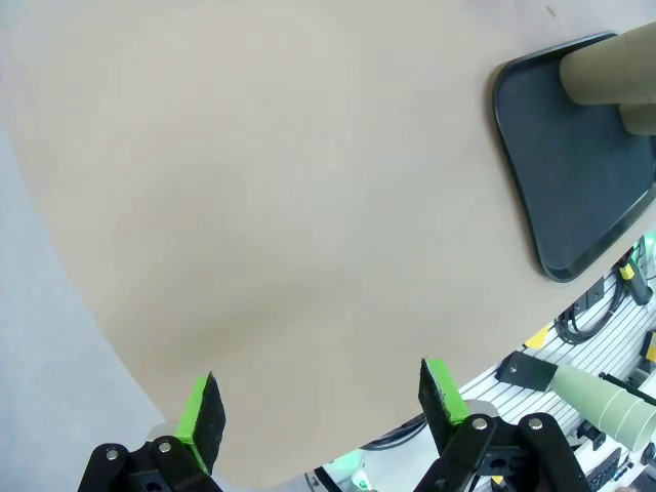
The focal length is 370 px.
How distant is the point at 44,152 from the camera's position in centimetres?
25.7

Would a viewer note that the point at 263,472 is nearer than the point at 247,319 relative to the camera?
No

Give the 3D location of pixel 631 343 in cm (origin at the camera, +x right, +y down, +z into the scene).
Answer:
(77.6, 23.8, 69.1)

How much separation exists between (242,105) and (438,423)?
274 millimetres

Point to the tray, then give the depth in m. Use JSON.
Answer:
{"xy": [584, 196], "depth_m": 0.383}

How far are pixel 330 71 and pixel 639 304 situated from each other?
2.735 feet

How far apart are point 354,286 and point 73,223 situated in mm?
262

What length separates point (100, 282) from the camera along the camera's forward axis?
0.290 metres

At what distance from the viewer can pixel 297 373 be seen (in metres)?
0.343

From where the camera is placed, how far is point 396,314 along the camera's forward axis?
354mm

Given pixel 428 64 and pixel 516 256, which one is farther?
pixel 516 256

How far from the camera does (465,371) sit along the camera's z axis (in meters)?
0.385

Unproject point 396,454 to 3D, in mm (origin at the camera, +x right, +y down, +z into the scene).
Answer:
(106, 305, 491)

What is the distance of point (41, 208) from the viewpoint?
0.871 feet

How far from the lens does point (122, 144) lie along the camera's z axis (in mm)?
274

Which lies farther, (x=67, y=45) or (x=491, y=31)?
(x=491, y=31)

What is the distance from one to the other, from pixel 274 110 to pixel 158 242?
0.149 meters

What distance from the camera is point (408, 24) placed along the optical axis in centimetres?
30.4
